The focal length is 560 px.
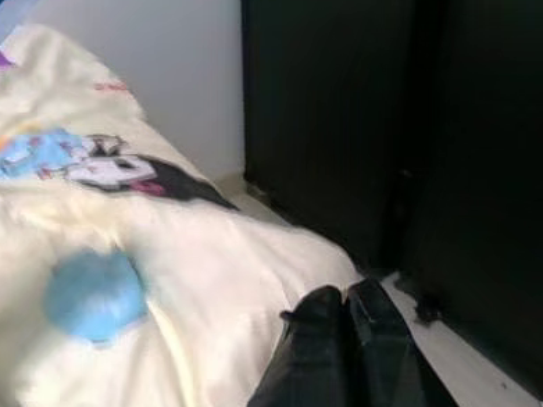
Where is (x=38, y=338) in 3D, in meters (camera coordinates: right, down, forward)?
(-0.135, 0.078, 0.325)

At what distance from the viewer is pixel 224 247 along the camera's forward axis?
1.335 feet

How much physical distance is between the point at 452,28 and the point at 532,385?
59.8cm

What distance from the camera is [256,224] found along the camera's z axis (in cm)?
44.1

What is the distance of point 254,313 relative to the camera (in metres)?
0.364

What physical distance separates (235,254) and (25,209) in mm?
170

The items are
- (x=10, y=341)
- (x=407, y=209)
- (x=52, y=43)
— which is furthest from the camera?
(x=407, y=209)

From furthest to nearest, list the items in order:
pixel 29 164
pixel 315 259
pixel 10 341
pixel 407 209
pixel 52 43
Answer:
pixel 407 209, pixel 52 43, pixel 29 164, pixel 315 259, pixel 10 341

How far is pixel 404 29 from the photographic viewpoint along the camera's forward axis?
0.883m

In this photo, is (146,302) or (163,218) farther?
(163,218)

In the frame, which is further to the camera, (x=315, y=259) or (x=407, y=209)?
(x=407, y=209)

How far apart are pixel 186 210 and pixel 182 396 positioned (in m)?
0.165

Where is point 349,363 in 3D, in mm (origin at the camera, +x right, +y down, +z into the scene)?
(11, 23, 80)

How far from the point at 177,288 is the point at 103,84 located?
517 millimetres

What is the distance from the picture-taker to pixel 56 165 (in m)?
0.579

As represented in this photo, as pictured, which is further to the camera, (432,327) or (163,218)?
(432,327)

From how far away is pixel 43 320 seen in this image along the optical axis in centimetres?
33.5

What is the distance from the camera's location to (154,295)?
0.367 m

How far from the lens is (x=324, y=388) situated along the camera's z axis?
2.82 inches

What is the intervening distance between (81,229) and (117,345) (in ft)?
0.379

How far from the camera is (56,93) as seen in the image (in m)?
0.748

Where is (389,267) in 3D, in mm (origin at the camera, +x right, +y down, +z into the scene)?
(239, 130, 1133)
